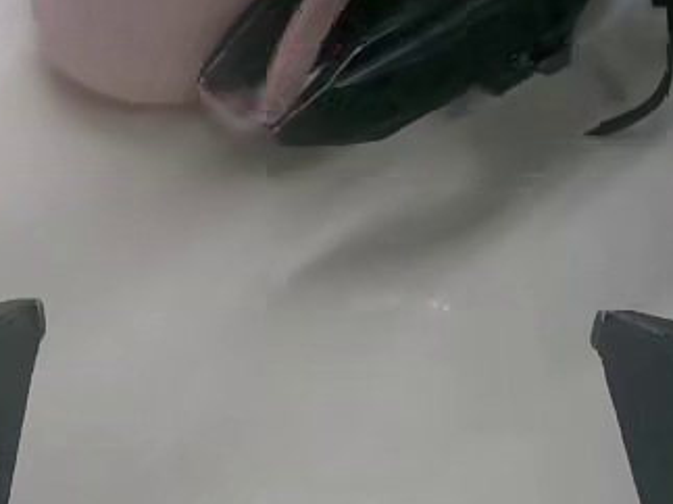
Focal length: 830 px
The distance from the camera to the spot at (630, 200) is 27 centimetres.
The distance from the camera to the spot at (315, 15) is 21 centimetres.
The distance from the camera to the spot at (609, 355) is 10 centimetres.
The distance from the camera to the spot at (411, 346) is 23 centimetres.
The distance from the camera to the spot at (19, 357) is 9 centimetres.
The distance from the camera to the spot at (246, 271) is 24 centimetres.
